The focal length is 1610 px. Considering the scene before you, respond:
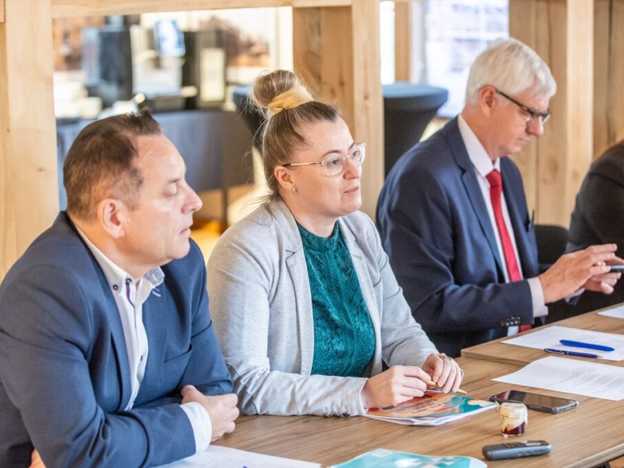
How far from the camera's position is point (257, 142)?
437cm

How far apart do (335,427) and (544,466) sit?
0.56 m

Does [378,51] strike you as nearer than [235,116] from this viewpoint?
Yes

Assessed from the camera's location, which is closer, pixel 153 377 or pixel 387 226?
pixel 153 377

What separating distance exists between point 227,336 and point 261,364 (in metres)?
0.10

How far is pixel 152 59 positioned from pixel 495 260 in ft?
23.9

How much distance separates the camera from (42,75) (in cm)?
376

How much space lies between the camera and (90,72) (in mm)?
12123

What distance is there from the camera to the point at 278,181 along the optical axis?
3895 mm

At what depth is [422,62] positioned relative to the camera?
12571mm

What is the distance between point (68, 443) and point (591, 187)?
11.3 feet

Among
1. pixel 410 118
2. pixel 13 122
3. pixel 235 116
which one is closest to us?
pixel 13 122

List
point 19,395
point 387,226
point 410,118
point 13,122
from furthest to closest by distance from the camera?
point 410,118
point 387,226
point 13,122
point 19,395

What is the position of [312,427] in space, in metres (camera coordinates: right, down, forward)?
(0.00, 0.39, 3.22)

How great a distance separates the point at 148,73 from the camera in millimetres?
11960

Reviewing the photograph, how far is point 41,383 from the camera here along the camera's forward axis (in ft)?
8.69

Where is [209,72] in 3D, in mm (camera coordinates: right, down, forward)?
(-782, -1225, 12268)

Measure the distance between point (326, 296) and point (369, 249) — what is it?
0.87ft

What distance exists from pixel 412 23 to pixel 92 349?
32.5 feet

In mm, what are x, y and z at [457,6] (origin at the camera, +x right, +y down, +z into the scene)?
(1075, -1676, 11869)

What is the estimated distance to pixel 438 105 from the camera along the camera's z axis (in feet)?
22.9

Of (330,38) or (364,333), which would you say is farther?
(330,38)

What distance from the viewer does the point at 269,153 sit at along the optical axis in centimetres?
391
